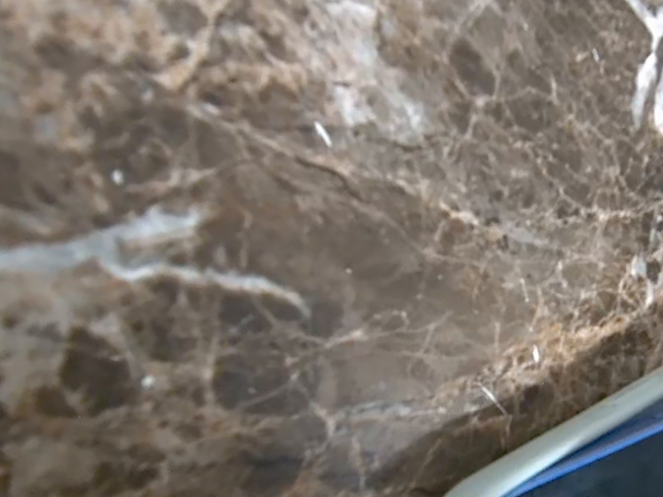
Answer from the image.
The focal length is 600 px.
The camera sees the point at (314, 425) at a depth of 3.7 inches.
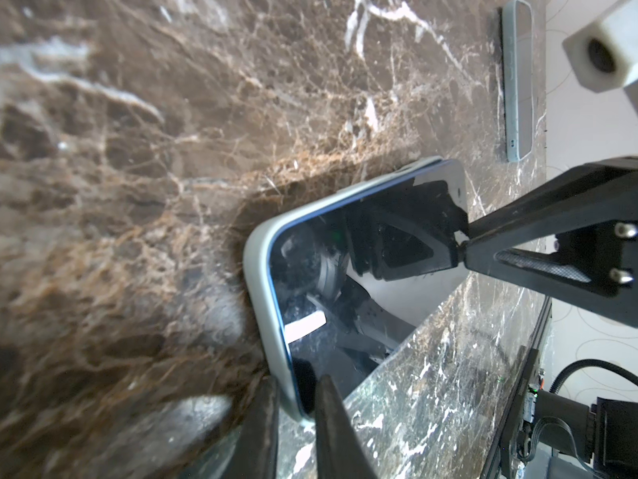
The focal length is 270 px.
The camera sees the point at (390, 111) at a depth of 5.8 inches.
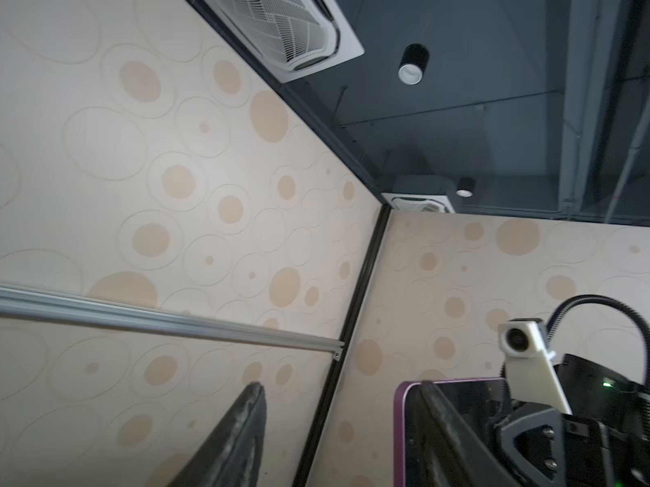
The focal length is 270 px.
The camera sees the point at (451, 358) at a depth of 28.7 inches.
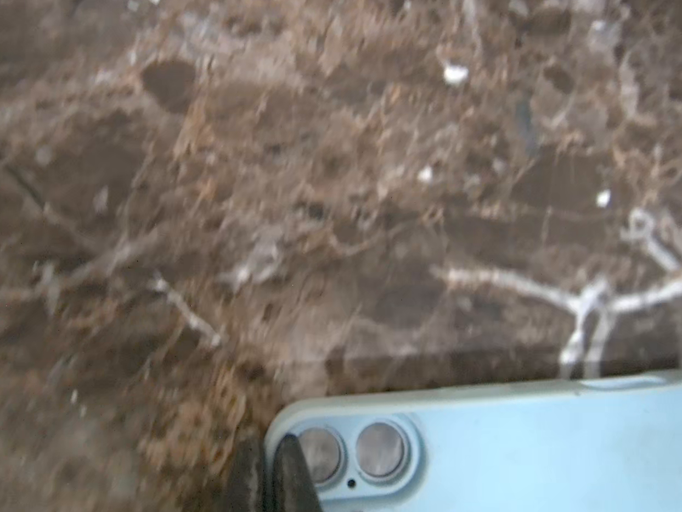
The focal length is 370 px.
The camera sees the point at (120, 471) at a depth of 3.5 inches.
